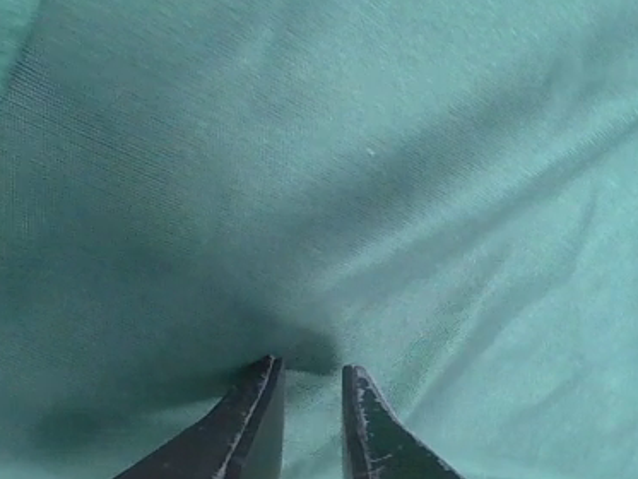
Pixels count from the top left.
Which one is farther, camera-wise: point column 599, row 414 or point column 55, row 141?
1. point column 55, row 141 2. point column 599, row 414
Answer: 2. point column 599, row 414
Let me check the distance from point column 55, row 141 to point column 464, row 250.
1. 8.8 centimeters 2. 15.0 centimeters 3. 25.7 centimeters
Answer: 1. 8.8 centimeters
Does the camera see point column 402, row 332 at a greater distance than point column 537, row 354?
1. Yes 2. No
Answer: 2. No
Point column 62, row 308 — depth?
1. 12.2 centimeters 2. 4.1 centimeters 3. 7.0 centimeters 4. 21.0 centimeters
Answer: 1. 12.2 centimeters
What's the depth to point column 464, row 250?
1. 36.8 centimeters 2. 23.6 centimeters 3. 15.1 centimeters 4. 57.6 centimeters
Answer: 3. 15.1 centimeters
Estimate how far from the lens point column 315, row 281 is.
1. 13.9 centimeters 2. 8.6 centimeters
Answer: 1. 13.9 centimeters
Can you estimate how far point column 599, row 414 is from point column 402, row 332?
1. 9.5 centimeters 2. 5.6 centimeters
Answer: 1. 9.5 centimeters
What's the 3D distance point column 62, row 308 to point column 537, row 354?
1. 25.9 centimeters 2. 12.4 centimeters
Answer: 2. 12.4 centimeters
